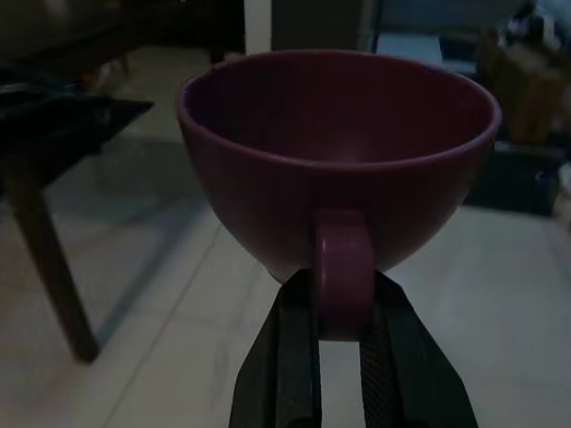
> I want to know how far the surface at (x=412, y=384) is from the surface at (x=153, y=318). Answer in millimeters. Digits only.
1124
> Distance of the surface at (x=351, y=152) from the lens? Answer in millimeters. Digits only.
183
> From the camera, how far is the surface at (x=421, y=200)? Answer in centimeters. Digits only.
10.4
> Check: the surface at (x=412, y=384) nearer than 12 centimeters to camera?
yep
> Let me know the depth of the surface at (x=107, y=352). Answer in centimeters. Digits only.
102.8
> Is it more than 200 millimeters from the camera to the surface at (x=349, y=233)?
nope
